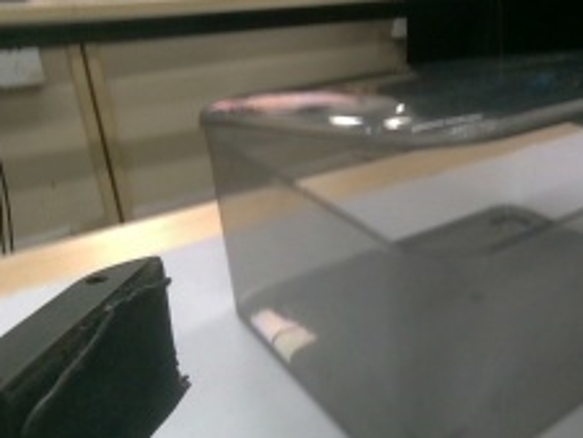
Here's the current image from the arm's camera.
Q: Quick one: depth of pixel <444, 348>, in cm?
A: Depth: 15.9 cm.
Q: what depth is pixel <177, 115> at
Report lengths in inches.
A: It's roughly 59.5 in from the lens.
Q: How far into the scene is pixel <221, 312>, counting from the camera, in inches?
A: About 11.8 in from the camera.
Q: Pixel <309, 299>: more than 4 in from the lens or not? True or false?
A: true
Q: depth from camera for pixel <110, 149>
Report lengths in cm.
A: 144.6 cm or so.
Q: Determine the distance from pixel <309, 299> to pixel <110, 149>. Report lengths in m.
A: approx 1.323 m
